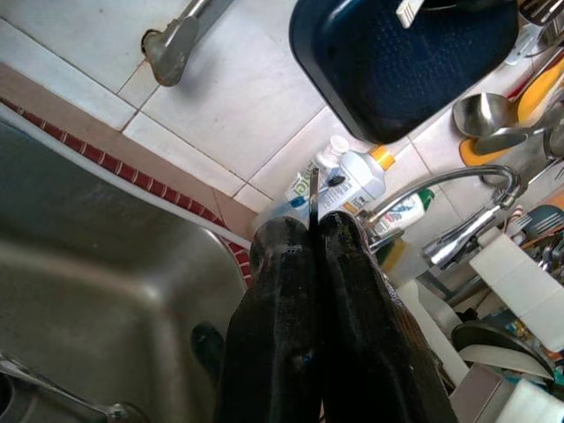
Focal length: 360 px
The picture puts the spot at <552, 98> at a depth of 59.1 cm.
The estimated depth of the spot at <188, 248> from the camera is 43.6 cm.
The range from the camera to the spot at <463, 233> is 52.5 cm.
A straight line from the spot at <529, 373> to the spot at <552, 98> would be 50.5 cm long.
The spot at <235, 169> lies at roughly 51.4 cm from the camera.
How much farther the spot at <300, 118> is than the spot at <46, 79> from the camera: 15.2 cm.
